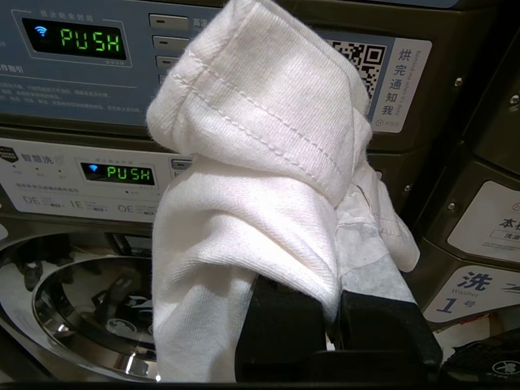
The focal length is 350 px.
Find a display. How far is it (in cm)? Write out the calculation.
Location: (90, 39)
Edge pixels: (26, 34), (123, 44)
Apparent size = √((123 - 26)² + (44 - 34)²) = 98 px
True size ≈ 7.1 cm
Depth = focal length × true size / apparent size = 350 × 7.1 / 98 = 25.4 cm
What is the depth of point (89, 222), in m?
0.410
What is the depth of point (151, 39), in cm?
25.5
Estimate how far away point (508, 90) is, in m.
0.304
